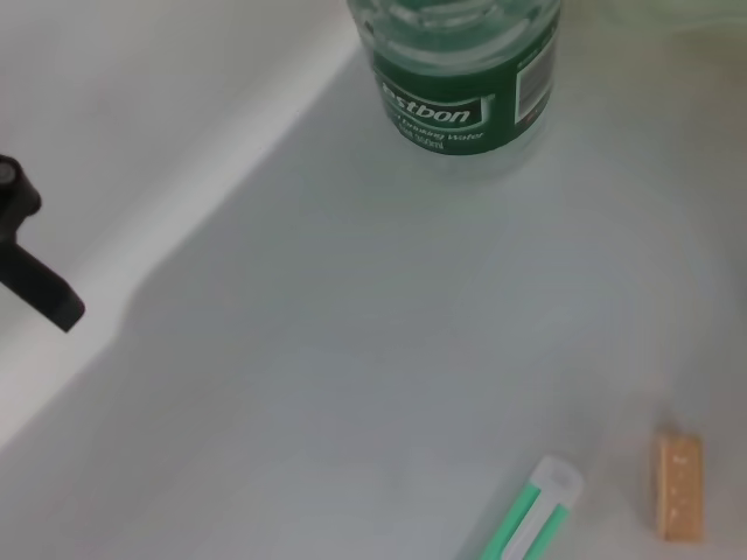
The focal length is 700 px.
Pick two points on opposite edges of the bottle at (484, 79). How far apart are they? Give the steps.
Actual span: about 5.5 cm
Edges: (375, 79), (551, 79)
Span in the image = 551 - 375 = 176 px
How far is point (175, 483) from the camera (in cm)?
25.5
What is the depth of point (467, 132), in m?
0.222
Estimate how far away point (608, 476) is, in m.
0.232
